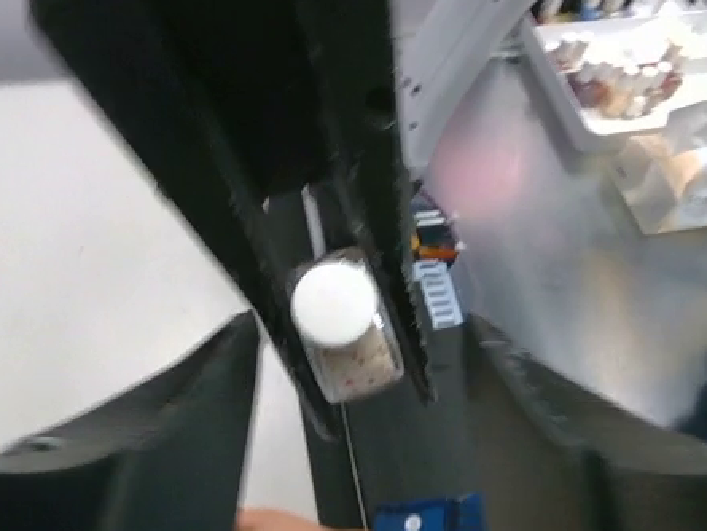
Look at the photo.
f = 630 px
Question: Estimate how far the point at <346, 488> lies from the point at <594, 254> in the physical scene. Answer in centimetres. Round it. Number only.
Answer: 36

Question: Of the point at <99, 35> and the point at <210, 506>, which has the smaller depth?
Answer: point at <210, 506>

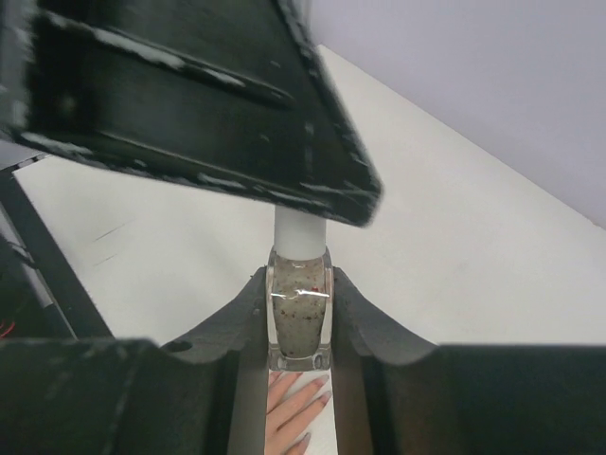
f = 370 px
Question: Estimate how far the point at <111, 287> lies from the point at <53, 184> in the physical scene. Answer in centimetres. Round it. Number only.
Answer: 23

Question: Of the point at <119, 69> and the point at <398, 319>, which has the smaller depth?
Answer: point at <119, 69>

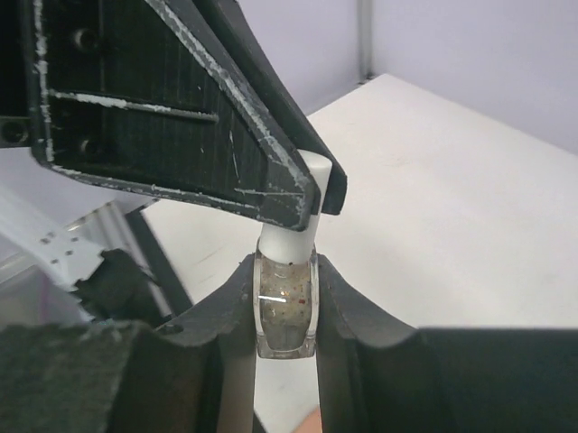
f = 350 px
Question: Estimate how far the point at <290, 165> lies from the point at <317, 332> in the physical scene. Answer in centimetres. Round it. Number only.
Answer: 6

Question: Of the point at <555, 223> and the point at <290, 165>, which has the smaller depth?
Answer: point at <290, 165>

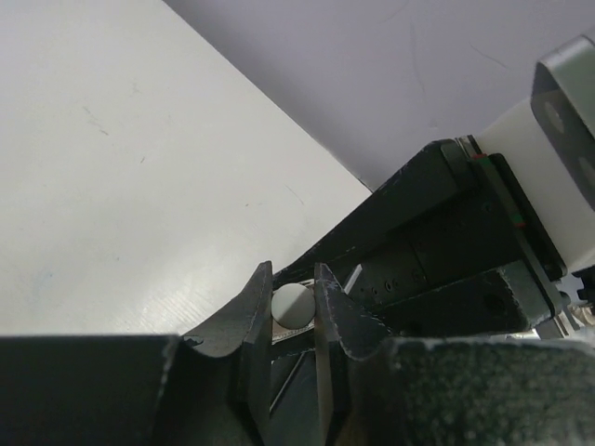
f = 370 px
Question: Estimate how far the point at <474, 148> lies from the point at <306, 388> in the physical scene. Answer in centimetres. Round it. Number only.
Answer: 48

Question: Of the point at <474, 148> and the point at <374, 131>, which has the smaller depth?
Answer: point at <474, 148>

